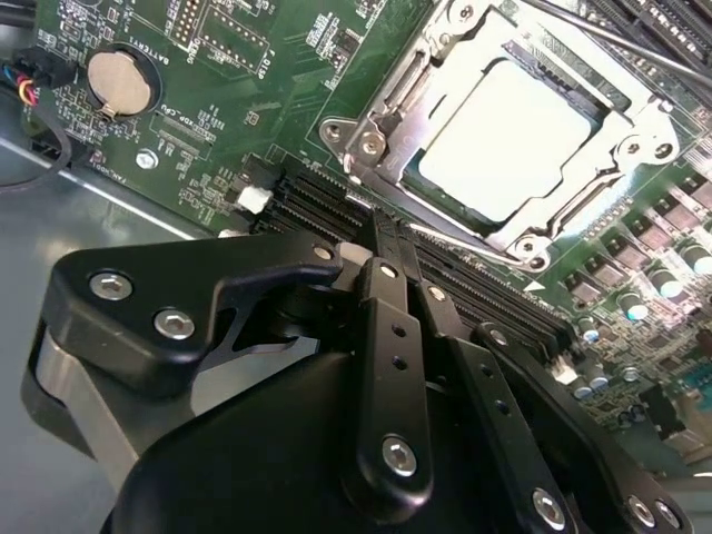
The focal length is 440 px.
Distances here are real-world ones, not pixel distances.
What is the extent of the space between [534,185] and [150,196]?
0.461 ft

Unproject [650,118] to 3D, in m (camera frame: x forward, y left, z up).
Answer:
(0.137, -0.093, 0.046)

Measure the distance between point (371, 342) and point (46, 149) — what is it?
0.463ft

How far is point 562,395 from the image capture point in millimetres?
103

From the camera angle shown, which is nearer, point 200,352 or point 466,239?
point 200,352

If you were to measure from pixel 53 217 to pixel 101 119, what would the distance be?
37 millimetres

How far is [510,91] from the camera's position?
0.424 ft

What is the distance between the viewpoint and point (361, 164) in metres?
0.15

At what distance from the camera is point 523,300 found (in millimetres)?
183

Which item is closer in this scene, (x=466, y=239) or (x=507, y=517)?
(x=507, y=517)

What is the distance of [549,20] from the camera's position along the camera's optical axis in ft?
0.41

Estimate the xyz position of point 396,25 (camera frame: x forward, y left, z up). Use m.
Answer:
(0.129, -0.013, 0.070)

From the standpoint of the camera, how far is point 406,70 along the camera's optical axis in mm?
132

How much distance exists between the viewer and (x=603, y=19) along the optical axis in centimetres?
12.3

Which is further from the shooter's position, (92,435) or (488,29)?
(488,29)

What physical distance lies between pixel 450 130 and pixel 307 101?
4.7 cm

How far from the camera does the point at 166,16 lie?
13.2cm
